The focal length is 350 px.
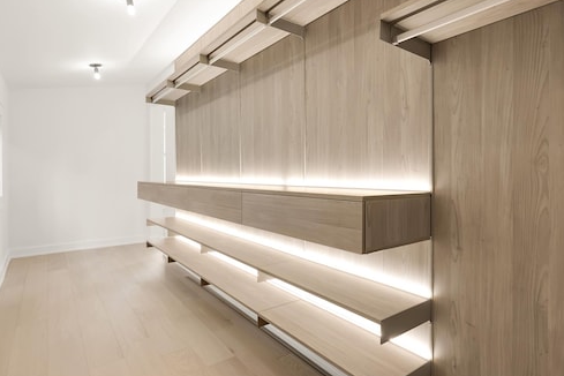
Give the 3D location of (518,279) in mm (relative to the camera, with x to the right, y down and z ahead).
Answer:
(845, 327, 1297)

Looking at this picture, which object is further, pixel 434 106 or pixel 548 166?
pixel 434 106

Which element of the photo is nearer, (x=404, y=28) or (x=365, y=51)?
(x=404, y=28)

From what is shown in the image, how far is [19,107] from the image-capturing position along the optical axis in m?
4.79

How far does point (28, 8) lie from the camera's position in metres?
2.53

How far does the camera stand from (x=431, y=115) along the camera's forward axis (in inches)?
59.4

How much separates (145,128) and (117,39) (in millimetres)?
2398

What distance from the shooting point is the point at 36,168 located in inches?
194

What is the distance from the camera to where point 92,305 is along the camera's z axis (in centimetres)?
299

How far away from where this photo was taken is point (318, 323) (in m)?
1.91

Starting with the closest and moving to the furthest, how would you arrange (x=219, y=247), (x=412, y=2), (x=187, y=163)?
(x=412, y=2) → (x=219, y=247) → (x=187, y=163)

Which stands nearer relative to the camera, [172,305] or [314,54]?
[314,54]

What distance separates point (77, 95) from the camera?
5165mm

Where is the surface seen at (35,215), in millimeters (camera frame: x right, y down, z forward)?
(-3529, 384, 4953)

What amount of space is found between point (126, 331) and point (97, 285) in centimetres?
128

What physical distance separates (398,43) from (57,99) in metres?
5.28

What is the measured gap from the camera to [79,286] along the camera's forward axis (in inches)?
138

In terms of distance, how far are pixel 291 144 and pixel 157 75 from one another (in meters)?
3.54

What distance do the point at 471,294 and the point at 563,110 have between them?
2.43 ft

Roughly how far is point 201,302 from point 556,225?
2.56m

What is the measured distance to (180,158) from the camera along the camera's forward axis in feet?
13.0

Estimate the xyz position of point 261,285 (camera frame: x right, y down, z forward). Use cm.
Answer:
(-15, 69, 251)

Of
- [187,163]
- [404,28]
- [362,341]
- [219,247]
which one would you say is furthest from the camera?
[187,163]
